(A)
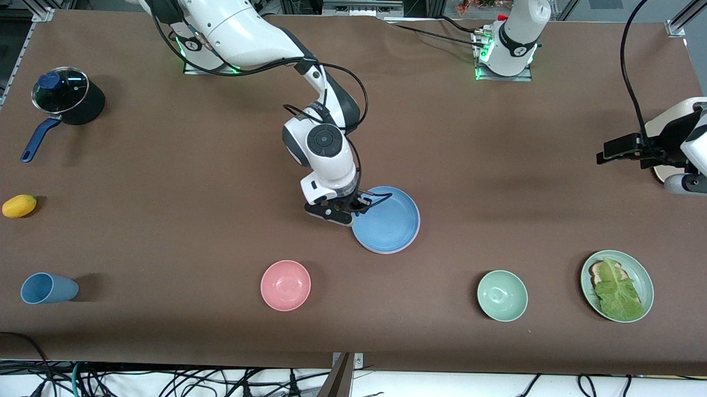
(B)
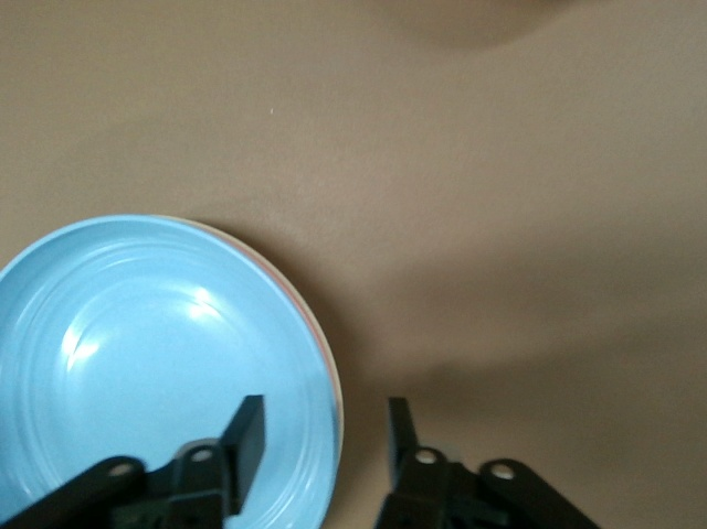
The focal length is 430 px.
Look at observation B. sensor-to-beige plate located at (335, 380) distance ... 19.6 centimetres
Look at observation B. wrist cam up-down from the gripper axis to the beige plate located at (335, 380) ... up 0.3 centimetres
